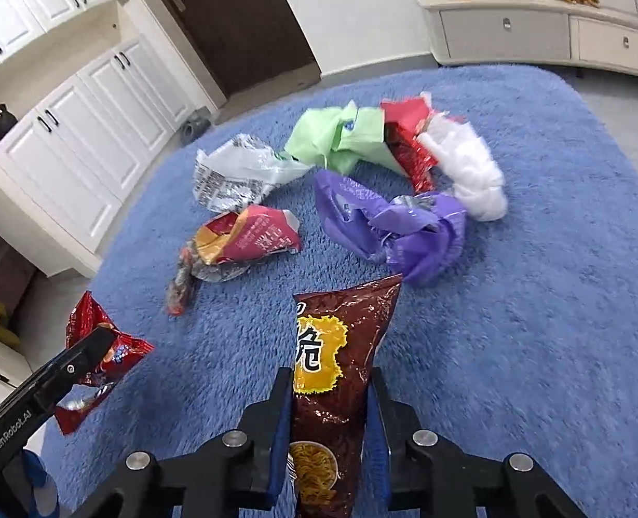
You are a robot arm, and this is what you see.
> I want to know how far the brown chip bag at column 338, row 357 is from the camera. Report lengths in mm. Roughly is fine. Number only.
108
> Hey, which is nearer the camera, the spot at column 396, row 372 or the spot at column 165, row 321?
spot at column 396, row 372
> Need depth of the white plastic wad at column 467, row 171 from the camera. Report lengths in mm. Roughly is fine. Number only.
156
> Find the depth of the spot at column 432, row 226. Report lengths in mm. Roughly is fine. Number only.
140
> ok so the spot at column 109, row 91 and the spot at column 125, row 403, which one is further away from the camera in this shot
spot at column 109, row 91
